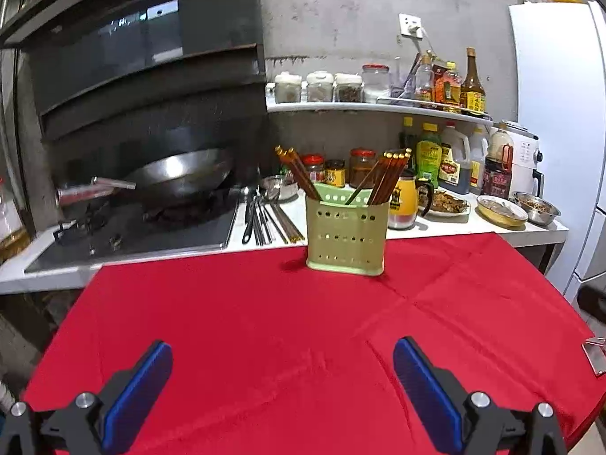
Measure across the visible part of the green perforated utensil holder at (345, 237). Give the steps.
Real span ≈ 15.3 cm
Opposite edges: (341, 272), (348, 189)
Span in the image = √((348 − 341)² + (272 − 189)²) = 83 px
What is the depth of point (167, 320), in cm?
39.8
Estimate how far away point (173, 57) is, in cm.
60.9
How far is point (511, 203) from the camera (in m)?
0.64
